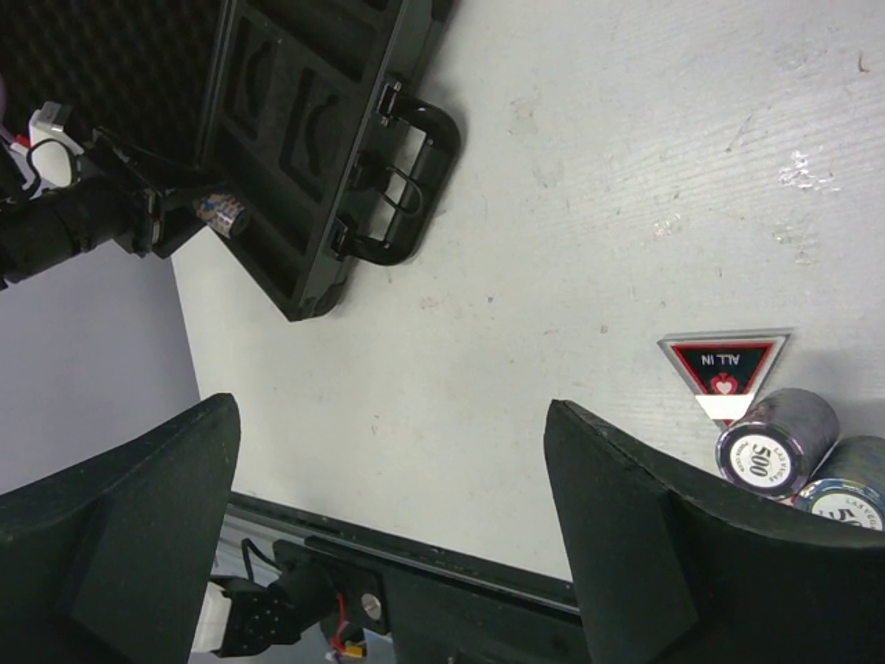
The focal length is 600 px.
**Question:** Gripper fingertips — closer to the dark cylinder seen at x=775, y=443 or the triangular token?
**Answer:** The dark cylinder — that one's closer.

